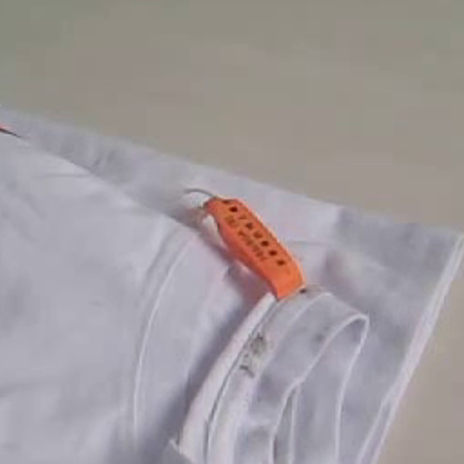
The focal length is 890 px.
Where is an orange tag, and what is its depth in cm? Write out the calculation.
Position in the image: (251, 240)
Edges: (208, 199), (298, 289)
Apparent span = sqrt((298 - 208)^2 + (289 - 199)^2) = 127 px
Physical span: about 5.4 cm
Depth = focal length * physical span / apparent span = 890 * 5.4 / 127 = 37.8 cm
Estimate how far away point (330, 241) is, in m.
0.381
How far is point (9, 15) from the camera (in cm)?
48.1
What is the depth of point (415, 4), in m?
0.460
